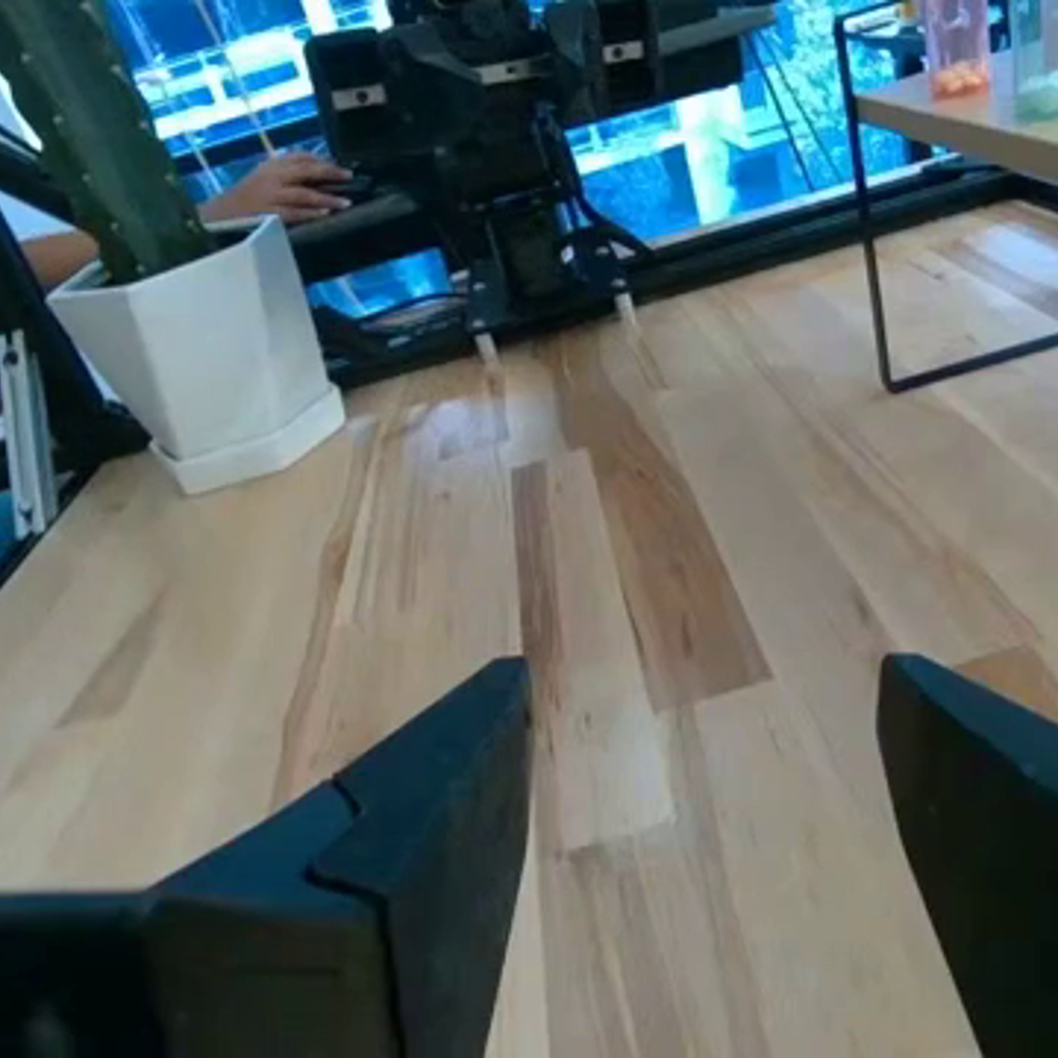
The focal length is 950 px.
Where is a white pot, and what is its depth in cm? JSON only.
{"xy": [195, 339], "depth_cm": 56.1}
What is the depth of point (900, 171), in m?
0.79
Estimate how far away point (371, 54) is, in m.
0.48
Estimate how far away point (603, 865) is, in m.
0.28
